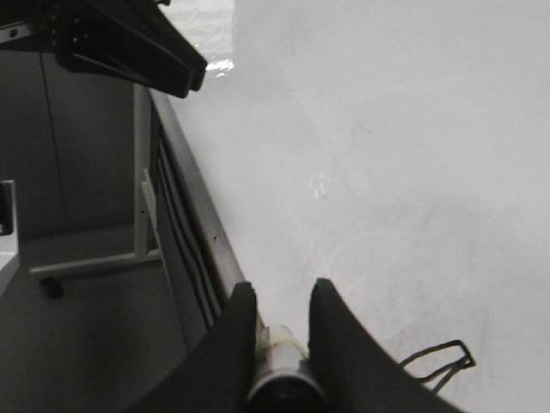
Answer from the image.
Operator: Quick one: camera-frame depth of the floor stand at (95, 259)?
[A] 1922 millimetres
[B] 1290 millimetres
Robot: [B]
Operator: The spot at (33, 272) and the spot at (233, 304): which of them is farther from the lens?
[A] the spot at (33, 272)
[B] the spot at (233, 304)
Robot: [A]
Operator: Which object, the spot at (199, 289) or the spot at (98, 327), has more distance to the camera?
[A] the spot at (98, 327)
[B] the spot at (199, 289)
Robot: [A]
